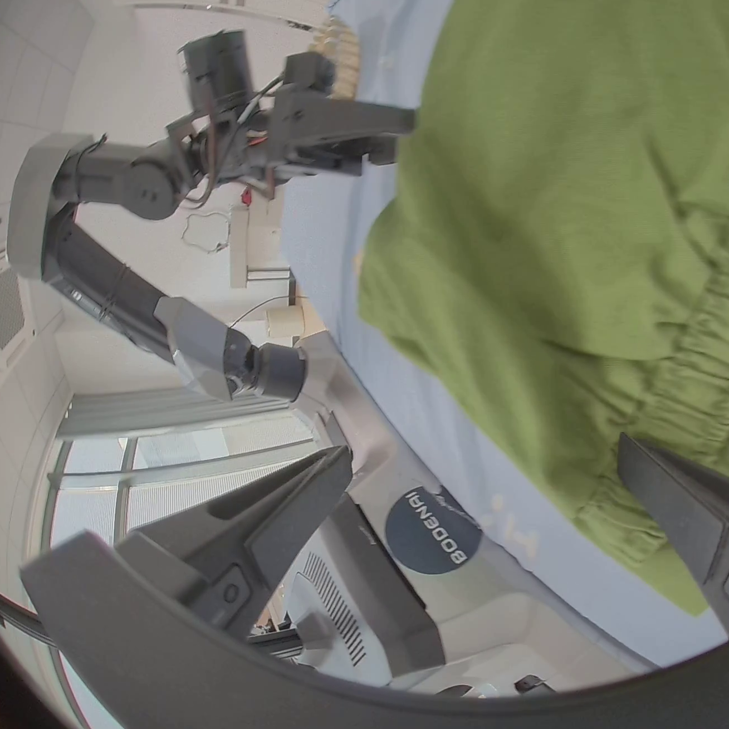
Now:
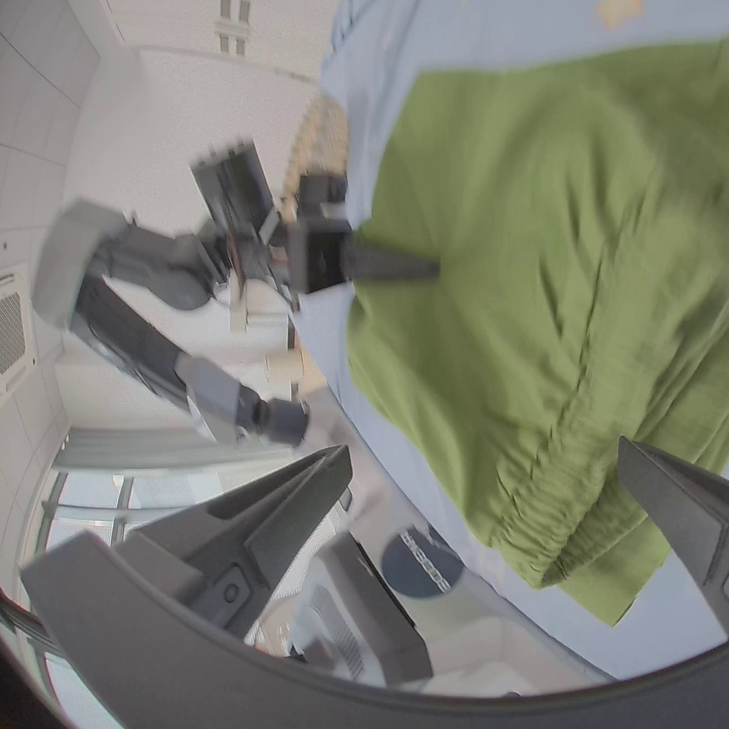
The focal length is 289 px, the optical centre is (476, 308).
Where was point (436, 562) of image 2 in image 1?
[450, 529]
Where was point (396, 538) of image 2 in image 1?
[403, 502]
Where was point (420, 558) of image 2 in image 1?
[430, 525]
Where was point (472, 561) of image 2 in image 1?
[495, 528]
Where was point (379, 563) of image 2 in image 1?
[383, 530]
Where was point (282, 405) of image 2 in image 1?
[277, 351]
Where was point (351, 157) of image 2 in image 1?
[363, 79]
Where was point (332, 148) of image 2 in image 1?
[342, 67]
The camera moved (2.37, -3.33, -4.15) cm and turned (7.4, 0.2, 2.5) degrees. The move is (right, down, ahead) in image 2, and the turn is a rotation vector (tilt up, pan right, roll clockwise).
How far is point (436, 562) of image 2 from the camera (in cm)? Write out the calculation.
In image 1: (450, 529)
Lens distortion: too large to triangulate
Depth ≈ 21.3 cm
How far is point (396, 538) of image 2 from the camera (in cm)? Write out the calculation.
In image 1: (403, 502)
Lens distortion: too large to triangulate
Depth ≈ 23.4 cm
